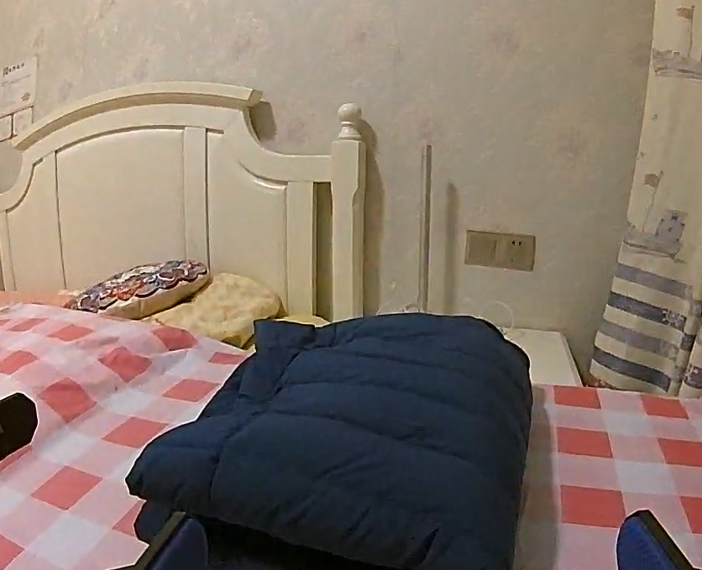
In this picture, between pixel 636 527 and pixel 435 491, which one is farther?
pixel 435 491

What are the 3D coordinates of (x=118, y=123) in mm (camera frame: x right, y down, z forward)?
(-717, -519, 1445)

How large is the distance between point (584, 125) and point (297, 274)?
836 mm

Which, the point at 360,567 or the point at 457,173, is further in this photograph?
the point at 457,173

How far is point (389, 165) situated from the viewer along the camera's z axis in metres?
1.315

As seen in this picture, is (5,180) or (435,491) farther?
(5,180)

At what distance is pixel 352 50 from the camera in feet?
4.183

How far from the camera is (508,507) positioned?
0.885ft

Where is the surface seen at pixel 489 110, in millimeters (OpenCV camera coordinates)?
(328, -445, 1216)

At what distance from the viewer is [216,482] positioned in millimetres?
282

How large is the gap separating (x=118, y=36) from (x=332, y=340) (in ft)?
5.000

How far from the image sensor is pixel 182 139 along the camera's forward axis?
1404 mm

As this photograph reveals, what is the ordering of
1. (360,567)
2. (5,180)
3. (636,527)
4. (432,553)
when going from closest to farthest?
(636,527)
(432,553)
(360,567)
(5,180)

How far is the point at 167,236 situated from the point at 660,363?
1330 mm

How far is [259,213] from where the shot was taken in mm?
1389

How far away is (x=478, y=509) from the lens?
0.845ft

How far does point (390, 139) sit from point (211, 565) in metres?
1.155

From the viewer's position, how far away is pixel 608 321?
977 millimetres

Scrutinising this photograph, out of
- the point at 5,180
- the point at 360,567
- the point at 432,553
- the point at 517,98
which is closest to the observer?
the point at 432,553

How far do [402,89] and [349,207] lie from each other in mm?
336

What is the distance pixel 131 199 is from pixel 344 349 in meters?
1.302

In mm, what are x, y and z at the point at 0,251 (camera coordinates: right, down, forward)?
(-1399, -199, 1734)

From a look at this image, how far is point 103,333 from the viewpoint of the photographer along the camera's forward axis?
0.680 metres
